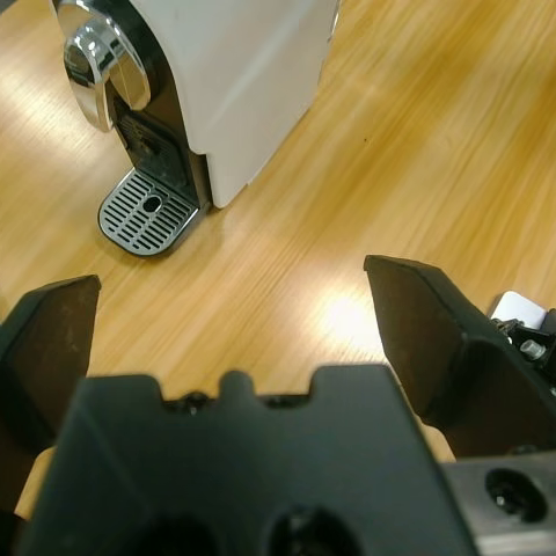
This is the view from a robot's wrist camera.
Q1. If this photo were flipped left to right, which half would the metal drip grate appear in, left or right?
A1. right

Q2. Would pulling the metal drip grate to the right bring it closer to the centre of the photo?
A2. yes

